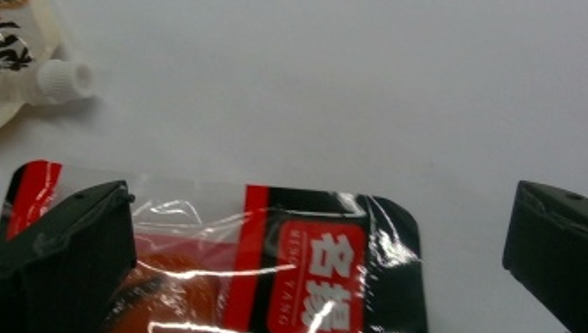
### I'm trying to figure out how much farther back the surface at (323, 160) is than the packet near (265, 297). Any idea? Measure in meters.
0.041

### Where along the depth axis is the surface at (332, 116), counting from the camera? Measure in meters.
0.180

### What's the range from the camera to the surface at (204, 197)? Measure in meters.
0.157

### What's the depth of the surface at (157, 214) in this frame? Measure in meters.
0.154

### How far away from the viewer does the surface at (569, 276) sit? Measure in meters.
0.072

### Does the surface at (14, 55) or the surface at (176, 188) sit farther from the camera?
surface at (14, 55)

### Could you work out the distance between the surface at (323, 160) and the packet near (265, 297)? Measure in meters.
0.066

